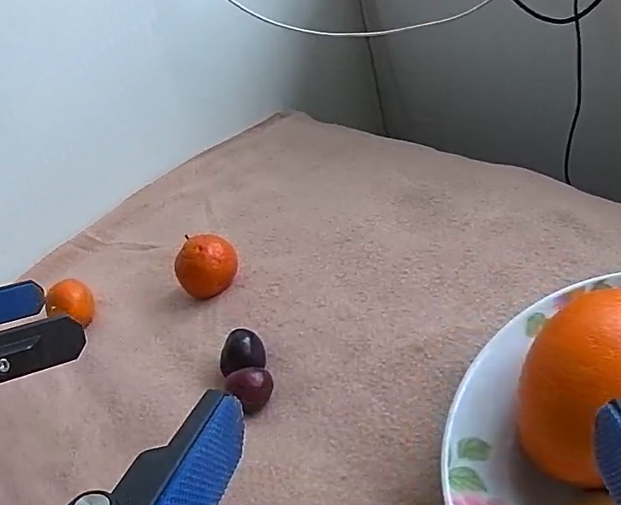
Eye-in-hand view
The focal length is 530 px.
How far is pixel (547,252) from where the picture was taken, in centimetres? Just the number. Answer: 28.2
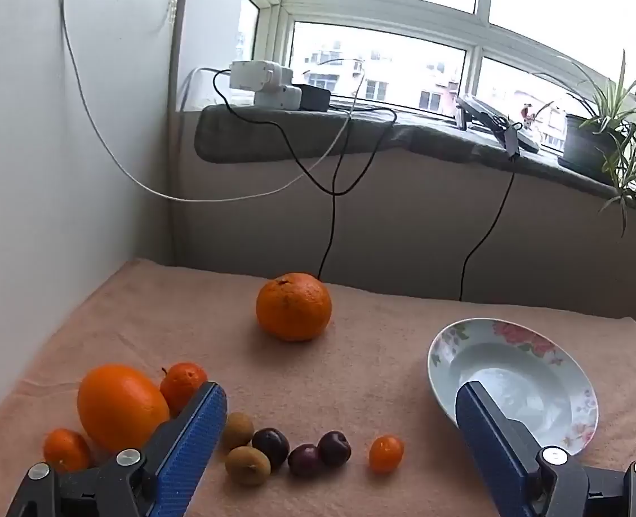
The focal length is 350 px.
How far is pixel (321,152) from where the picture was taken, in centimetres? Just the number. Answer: 48.7
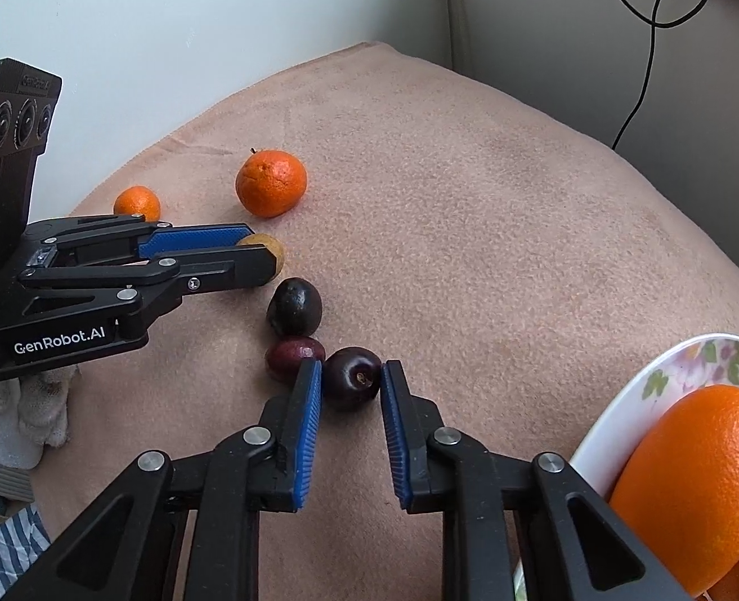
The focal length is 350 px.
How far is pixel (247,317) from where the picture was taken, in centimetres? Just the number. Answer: 16.3
